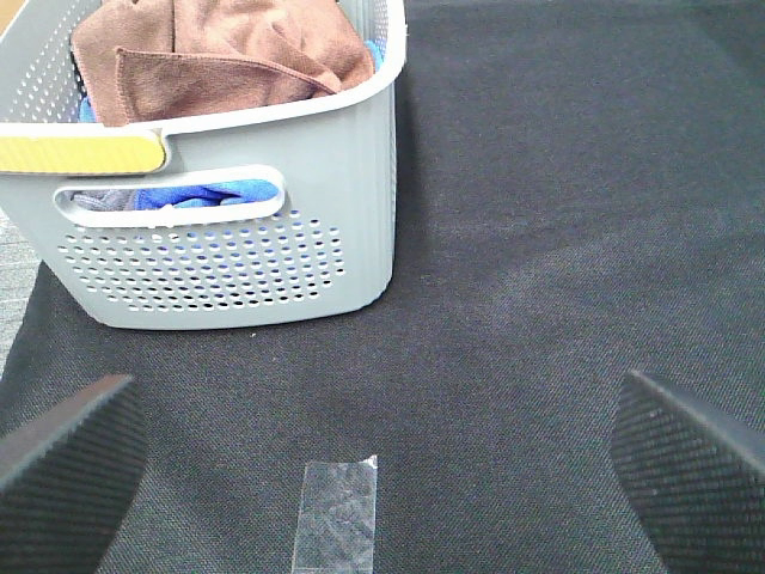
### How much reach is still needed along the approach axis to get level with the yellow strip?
Around 7.2 inches.

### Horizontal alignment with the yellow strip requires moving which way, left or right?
Left.

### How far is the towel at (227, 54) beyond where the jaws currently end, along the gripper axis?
Around 15.9 inches.

